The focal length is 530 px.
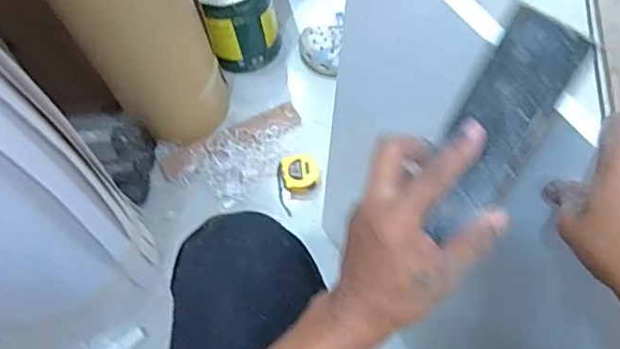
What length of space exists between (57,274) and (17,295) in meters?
0.058

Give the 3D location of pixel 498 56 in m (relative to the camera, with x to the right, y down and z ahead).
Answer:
(0.127, -0.079, 0.343)

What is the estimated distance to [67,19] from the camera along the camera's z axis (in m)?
0.812

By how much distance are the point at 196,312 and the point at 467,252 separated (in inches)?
10.11

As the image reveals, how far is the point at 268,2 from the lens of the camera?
3.434 feet

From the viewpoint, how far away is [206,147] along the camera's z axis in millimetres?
1030

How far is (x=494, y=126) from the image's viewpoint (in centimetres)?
34.6

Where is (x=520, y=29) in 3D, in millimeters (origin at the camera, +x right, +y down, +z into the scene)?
(137, -94, 331)

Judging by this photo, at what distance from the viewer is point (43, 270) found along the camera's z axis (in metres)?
0.761

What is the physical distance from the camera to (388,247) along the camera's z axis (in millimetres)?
348

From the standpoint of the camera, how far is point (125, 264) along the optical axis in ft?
2.766

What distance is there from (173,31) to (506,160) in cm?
68.4

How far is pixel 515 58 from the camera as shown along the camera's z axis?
33.4 centimetres

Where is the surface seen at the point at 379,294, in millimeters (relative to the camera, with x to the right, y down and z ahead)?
(49, 81, 355)

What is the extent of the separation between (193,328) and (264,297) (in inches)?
2.90

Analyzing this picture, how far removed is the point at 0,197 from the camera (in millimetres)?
614

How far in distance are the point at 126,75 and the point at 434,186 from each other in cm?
70.2
